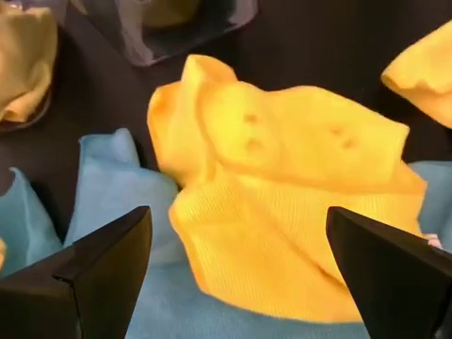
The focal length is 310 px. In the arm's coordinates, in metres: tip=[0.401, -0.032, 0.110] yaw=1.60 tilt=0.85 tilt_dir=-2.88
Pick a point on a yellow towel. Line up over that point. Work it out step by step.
Yellow towel: pixel (287, 207)
Going straight down, the gripper lands at: (264, 261)
Error right in the image ≈ 0.016 m
Error up in the image ≈ 0.031 m
Image right, in the arm's axes = (cos(yaw), sin(yaw)) = (cos(1.60), sin(1.60)) = (-0.029, 1.000)
Image up, in the arm's axes = (-sin(yaw), cos(yaw)) = (-1.000, -0.029)
Move = error right × image right + error up × image up = 0.016 × (-0.029, 1.000) + 0.031 × (-1.000, -0.029) = (-0.031, 0.015) m
New position = tip + move = (0.401, -0.032) + (-0.031, 0.015) = (0.370, -0.017) m
Distance to move = √((-0.031)² + 0.015²) = 0.034 m
Lined up already (within 0.02 m)? 0.034 ≥ 0.02, so no
